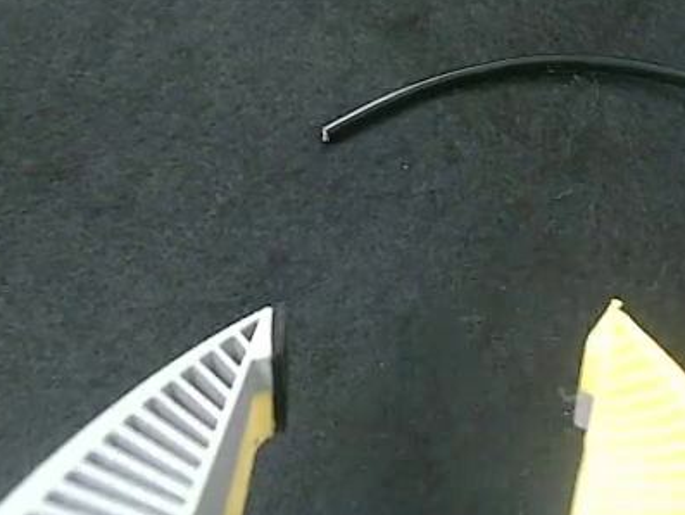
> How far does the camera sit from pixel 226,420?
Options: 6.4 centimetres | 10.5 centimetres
10.5 centimetres
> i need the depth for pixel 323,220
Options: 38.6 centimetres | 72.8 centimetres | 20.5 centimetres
20.5 centimetres
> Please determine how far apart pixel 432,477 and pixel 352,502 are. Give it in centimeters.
1.9 centimetres
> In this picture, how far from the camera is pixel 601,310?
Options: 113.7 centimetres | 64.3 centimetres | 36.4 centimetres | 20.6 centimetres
20.6 centimetres
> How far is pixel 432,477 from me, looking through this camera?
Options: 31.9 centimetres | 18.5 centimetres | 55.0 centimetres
18.5 centimetres
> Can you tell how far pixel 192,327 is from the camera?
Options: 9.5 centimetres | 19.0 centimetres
19.0 centimetres
